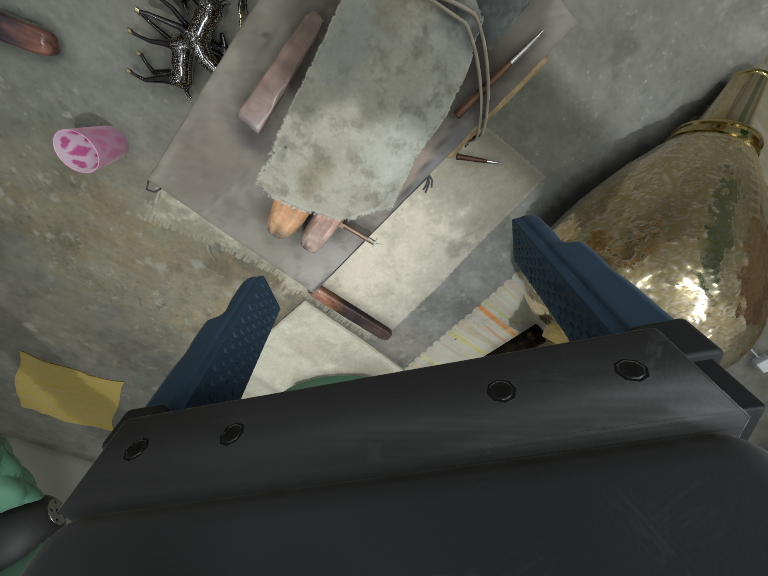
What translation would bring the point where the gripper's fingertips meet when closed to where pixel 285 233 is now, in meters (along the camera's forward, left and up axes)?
(0.275, 0.126, 0.060)

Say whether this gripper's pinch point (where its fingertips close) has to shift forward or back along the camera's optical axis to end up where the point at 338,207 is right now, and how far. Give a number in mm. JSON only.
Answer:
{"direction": "forward", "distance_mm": 253}

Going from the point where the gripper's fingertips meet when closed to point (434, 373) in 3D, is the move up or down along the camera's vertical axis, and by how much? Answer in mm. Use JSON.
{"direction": "down", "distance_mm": 26}

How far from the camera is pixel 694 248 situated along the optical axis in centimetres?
40.3

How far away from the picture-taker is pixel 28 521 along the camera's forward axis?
1.945 ft

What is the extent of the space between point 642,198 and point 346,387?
0.541 metres

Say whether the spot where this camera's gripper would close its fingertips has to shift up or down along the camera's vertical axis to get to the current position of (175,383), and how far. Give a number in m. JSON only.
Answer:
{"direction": "down", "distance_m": 0.038}

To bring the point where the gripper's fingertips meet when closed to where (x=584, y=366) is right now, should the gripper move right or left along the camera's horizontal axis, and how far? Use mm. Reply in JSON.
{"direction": "right", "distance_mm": 33}

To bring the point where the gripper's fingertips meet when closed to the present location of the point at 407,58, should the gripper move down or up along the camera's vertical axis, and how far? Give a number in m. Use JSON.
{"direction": "up", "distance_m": 0.211}

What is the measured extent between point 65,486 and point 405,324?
1166mm

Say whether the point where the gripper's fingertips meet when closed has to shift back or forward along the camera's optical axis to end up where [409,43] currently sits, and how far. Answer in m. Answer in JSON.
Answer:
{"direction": "forward", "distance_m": 0.165}

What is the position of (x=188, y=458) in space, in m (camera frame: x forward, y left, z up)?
(0.062, 0.036, -0.031)

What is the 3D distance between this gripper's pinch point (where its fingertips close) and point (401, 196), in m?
0.304

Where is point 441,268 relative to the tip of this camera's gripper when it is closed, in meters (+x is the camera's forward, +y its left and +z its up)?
(0.558, -0.120, 0.032)

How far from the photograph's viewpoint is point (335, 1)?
33.0cm

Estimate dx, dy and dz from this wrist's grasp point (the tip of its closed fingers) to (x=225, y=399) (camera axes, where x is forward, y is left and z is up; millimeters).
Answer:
(-42, 53, -46)

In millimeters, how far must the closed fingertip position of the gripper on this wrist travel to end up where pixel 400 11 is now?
286

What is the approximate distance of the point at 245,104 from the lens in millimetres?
361

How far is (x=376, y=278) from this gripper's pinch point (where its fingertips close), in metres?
0.571

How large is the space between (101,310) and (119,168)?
35.8 centimetres
